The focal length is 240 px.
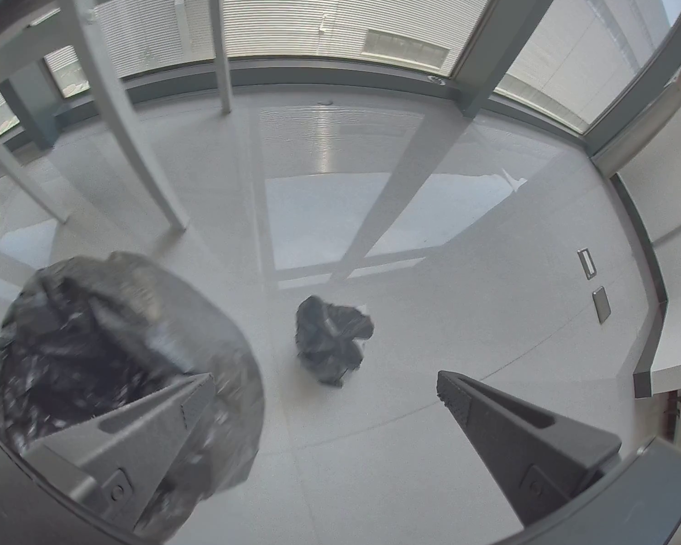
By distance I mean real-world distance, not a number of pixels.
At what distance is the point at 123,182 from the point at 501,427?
672 mm

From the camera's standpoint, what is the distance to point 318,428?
1.101 ft

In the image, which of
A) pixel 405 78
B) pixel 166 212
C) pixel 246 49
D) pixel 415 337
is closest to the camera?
pixel 166 212

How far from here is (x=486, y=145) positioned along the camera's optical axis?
697 mm

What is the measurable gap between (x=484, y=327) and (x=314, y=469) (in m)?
0.415

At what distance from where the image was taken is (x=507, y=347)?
1.456ft

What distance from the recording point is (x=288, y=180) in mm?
468

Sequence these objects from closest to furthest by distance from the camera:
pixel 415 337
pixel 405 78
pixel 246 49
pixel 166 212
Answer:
1. pixel 166 212
2. pixel 415 337
3. pixel 246 49
4. pixel 405 78

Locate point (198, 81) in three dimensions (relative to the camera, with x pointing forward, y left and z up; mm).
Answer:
(474, 399, 546)

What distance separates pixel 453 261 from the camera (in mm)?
485

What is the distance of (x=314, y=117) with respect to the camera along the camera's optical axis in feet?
1.831

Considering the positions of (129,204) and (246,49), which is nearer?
(129,204)

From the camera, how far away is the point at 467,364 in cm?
41.4

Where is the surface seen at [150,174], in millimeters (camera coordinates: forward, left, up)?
(241, 254, 130)

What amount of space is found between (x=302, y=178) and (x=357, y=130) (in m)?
0.239

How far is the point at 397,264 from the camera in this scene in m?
0.453

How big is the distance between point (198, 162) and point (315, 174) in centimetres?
26.9

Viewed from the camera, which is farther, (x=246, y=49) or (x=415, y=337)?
(x=246, y=49)

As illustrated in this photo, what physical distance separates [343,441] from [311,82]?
2.987 ft

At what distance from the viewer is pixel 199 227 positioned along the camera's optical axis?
0.392 m

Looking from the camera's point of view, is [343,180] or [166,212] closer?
[166,212]

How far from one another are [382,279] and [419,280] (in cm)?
7.8

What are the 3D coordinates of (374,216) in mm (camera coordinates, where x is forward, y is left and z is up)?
(480, -71, 115)
